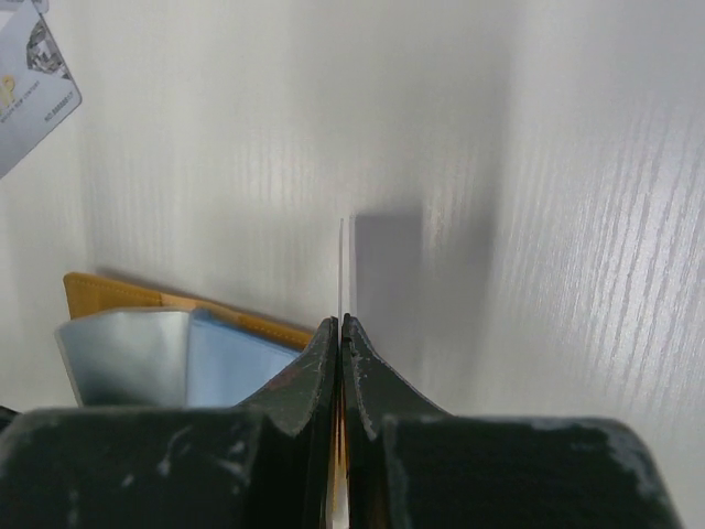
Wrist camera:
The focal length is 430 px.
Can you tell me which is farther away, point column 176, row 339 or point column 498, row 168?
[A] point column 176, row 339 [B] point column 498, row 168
[A] point column 176, row 339
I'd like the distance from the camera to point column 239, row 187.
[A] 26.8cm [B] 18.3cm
[B] 18.3cm
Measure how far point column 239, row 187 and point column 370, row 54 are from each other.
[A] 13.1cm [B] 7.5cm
[B] 7.5cm
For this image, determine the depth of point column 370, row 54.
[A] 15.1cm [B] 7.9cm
[A] 15.1cm
